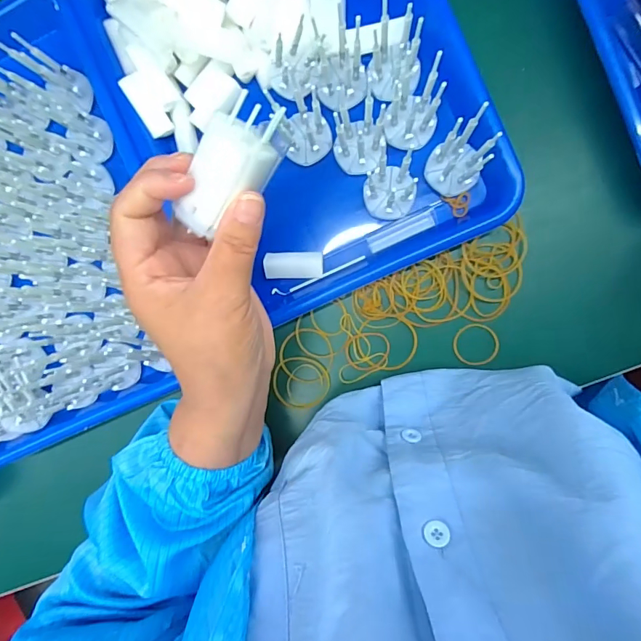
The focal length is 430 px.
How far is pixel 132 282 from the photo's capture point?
0.22m

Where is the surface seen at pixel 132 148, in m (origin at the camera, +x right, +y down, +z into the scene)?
(-0.144, -0.132, 0.328)

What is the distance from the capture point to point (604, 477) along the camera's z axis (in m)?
0.19

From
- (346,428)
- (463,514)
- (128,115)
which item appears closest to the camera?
(463,514)

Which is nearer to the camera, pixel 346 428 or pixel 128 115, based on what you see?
pixel 346 428

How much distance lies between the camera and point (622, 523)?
169 millimetres

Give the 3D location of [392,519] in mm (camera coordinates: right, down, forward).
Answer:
(37, 101, 219)

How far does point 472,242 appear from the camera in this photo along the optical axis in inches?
12.77

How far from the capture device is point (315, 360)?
0.35 meters

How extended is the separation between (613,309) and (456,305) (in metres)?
0.12

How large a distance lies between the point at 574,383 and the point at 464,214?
0.15 m

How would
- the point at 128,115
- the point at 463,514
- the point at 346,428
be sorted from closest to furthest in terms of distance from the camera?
the point at 463,514, the point at 346,428, the point at 128,115

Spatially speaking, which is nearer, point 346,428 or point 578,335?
point 346,428

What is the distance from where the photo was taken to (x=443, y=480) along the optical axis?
232 millimetres

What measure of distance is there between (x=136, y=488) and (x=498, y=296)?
290mm

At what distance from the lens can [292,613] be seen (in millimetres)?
195

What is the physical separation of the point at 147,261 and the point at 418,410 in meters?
0.20

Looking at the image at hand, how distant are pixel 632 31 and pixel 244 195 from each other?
312 millimetres

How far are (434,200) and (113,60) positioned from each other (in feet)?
0.89

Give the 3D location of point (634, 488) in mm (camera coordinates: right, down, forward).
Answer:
(137, 73, 187)

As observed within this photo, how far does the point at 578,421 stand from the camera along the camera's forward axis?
0.22m

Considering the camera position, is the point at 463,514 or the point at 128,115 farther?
the point at 128,115

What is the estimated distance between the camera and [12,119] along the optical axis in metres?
0.34
